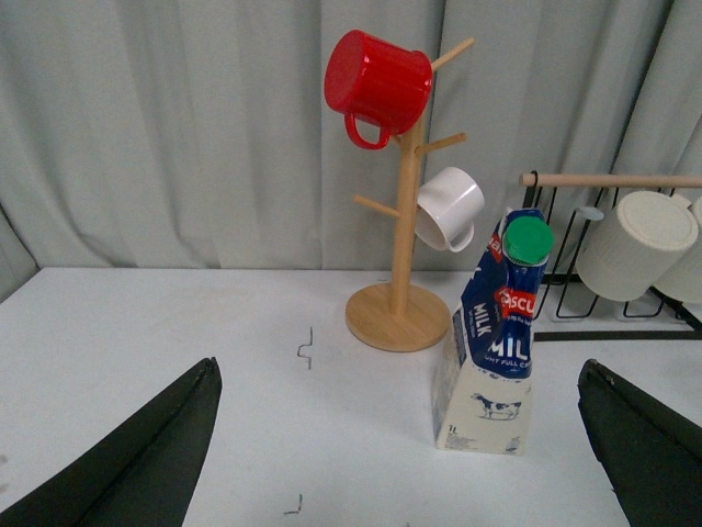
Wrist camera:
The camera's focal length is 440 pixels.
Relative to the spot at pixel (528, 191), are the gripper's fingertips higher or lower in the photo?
lower
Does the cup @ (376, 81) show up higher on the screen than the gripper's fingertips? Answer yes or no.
yes
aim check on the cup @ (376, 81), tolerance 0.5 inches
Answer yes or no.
no
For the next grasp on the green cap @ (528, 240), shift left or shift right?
right
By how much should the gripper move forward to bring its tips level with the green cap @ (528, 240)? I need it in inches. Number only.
6.8
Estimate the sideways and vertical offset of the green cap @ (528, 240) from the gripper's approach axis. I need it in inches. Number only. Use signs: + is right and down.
(4.1, 2.1)
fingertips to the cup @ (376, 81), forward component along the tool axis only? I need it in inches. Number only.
11.6
